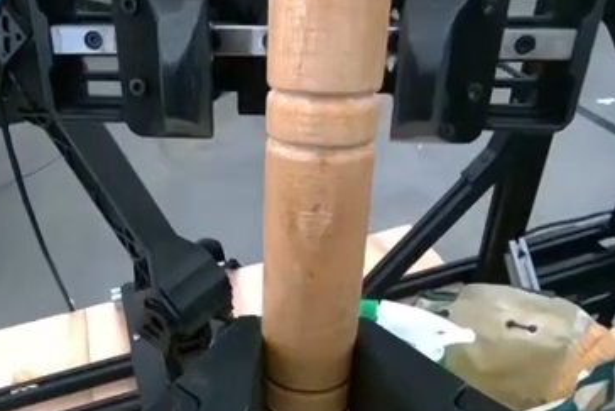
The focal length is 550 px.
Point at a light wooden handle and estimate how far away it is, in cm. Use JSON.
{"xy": [328, 21], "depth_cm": 7.1}
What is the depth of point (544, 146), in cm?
52.0
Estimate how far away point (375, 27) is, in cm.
7.4
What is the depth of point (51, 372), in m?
0.628
